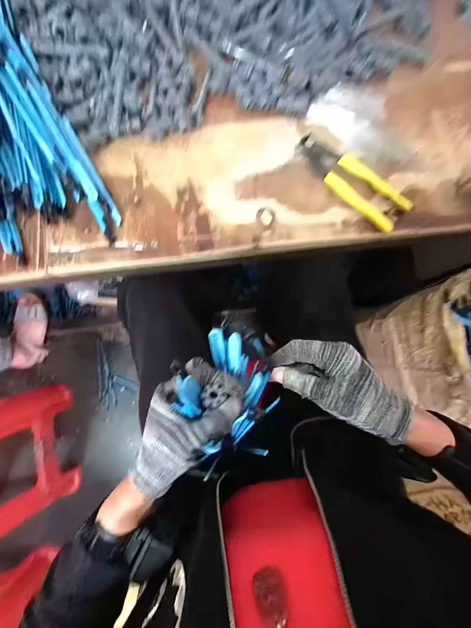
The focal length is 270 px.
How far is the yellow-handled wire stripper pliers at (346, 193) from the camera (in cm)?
34.6
